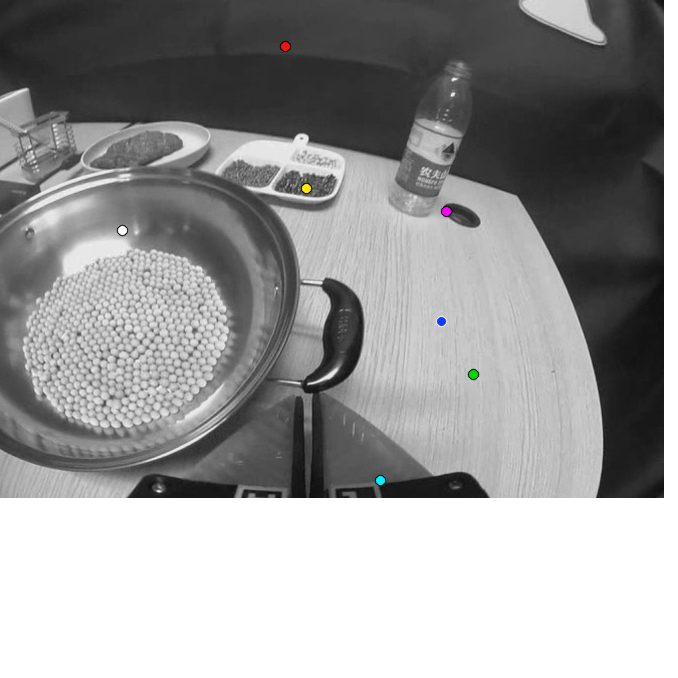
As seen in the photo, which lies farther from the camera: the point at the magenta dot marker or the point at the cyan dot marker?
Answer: In this photo, of the point at the magenta dot marker and the point at the cyan dot marker, the more distant one is the point at the magenta dot marker.
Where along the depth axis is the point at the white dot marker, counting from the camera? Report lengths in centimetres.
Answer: The camera sees the point at the white dot marker at a depth of 24.3 centimeters.
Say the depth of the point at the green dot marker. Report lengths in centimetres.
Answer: Seen from the camera, the point at the green dot marker lies at a depth of 22.8 centimeters.
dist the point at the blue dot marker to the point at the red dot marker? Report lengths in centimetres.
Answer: The distance from the point at the blue dot marker to the point at the red dot marker is 48.8 centimeters.
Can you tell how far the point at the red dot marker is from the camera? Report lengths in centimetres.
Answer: The range from the camera to the point at the red dot marker is 41.3 centimeters.
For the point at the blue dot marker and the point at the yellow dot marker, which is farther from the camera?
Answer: In terms of distance to the camera, between the point at the blue dot marker and the point at the yellow dot marker the larger belongs to the point at the yellow dot marker.
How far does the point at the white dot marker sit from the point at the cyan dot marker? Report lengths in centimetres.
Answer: The Euclidean distance from the point at the cyan dot marker to the point at the white dot marker measures 28.3 centimeters.
